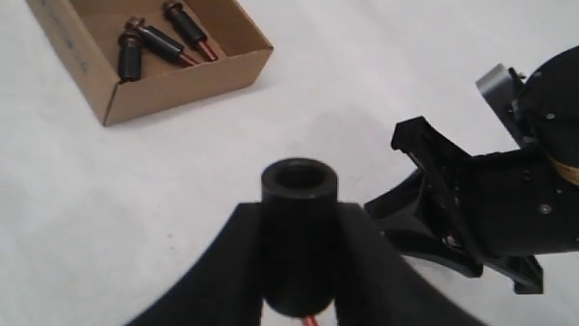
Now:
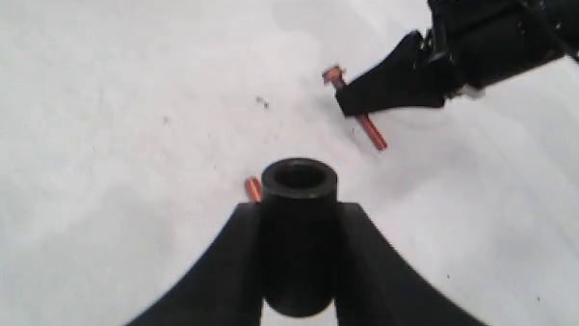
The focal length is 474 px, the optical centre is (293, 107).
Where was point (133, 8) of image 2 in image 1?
[186, 134]
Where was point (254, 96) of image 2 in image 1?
hidden
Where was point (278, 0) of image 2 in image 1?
[310, 98]
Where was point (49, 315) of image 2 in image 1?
out of view
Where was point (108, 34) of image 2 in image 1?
[168, 167]
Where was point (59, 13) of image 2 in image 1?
[125, 153]
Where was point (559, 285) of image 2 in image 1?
out of view
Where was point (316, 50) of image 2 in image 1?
[347, 147]
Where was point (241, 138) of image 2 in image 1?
hidden
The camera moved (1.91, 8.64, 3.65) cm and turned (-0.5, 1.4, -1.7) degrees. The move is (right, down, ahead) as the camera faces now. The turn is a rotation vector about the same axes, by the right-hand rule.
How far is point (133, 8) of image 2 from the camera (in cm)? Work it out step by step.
Match in image 1: (186, 134)
Lens distortion: small
Without the rotation = (186, 134) rotated by (0.5, -1.4, 1.7) degrees = (173, 127)
Shift in y = 127 - 8 = 119 px
Pixels from centre = 127 - 107 = 20 px
Depth = (focal length · move down - pixels from centre · move ahead) / shift = (474 · 8.64 - 20 · 3.65) / 119 = (4095.36 - 73) / 119 = 4022.36 / 119 = 33.8 cm
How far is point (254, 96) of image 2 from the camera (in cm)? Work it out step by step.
Match in image 1: hidden, so can't triangulate
Depth ≈ 34.5 cm
